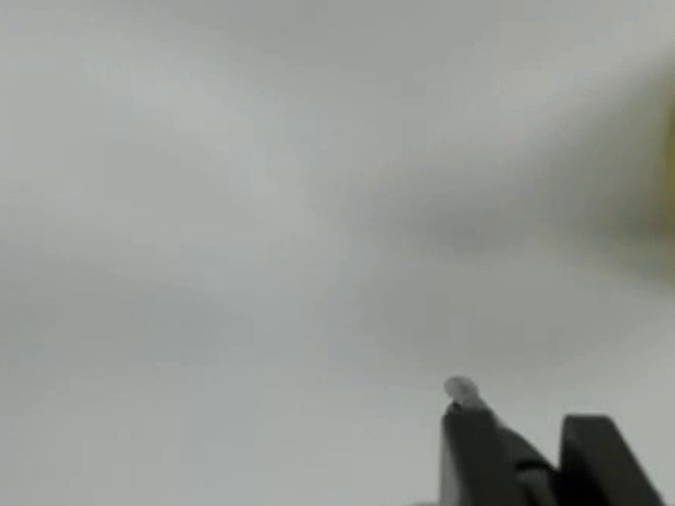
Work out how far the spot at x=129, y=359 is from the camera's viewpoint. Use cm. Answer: 38.2 centimetres
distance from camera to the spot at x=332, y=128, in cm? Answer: 30.2 centimetres
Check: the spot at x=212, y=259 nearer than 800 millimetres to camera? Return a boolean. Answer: true
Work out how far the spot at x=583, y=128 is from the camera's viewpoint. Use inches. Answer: 11.9 inches
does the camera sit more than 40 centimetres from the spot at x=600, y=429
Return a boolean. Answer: false
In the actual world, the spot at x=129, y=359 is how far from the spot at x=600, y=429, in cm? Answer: 24.8 centimetres
